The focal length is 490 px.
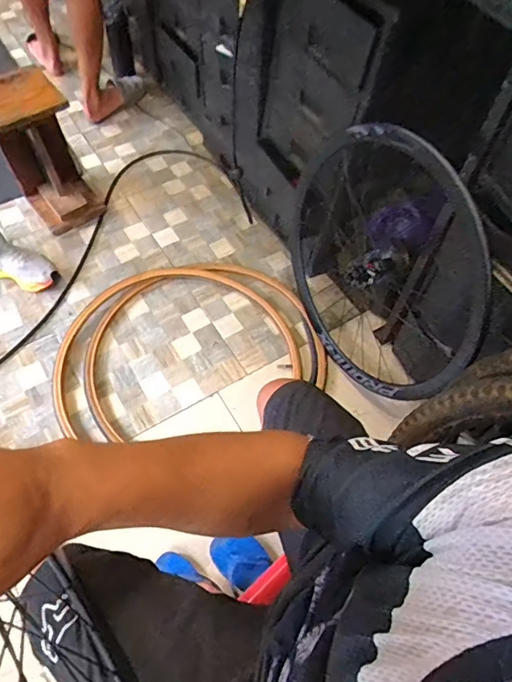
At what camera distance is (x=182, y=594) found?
23.88 inches

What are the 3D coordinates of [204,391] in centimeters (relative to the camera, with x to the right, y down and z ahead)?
(-13.8, 13.5, 131.2)

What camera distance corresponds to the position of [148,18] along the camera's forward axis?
1800 millimetres

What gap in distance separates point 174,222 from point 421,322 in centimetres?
88.5

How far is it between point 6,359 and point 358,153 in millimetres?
1051

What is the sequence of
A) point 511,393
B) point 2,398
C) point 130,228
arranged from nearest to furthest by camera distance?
point 511,393 < point 2,398 < point 130,228

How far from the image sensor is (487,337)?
39.41 inches

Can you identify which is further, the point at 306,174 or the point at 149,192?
the point at 149,192

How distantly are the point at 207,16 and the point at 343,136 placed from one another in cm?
62.5

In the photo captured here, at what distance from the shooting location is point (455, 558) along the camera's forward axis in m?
0.262

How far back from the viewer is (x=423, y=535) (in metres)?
0.303

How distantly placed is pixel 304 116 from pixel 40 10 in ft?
4.098

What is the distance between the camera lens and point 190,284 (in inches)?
57.21

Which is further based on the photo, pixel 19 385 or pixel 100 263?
pixel 100 263

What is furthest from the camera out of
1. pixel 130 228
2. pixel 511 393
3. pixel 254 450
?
pixel 130 228

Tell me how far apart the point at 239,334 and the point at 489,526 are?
114.5 centimetres

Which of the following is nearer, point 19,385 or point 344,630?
point 344,630

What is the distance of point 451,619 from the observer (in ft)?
0.777

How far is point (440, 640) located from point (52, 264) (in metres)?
1.473

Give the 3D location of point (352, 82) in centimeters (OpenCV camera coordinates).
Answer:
(20.6, -55.2, 104.6)

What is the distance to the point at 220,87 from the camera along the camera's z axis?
155.2 cm

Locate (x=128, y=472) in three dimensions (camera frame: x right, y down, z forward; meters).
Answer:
(-0.075, 0.077, 0.288)

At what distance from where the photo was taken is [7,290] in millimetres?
1436
